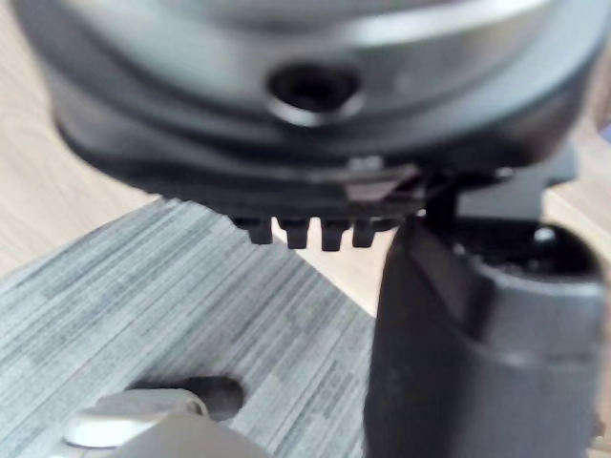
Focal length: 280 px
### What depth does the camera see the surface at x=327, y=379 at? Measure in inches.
21.5 in

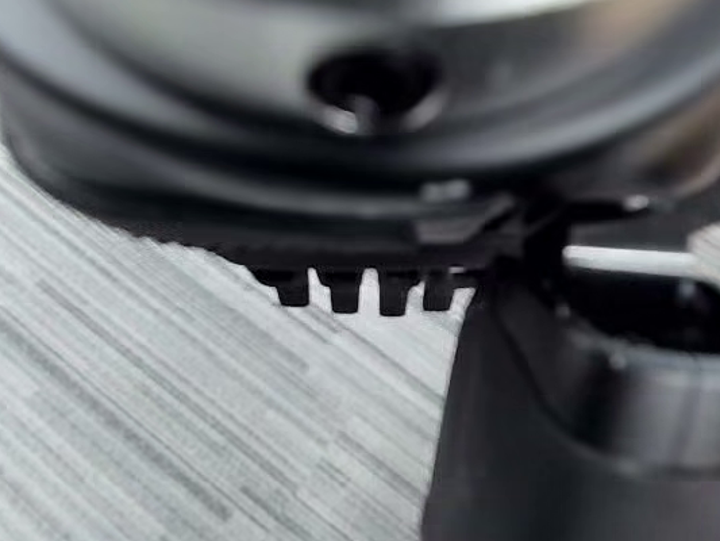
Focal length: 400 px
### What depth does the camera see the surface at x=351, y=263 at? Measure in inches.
2.4 in

